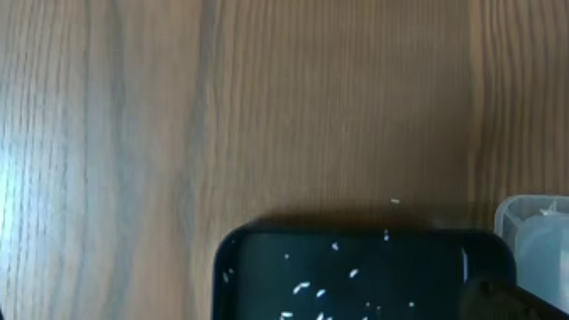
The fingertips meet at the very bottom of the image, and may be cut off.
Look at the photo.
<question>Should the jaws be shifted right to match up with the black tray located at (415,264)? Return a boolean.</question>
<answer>true</answer>
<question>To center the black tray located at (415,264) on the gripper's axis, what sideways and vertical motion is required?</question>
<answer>12.8 cm right, then 18.3 cm down</answer>
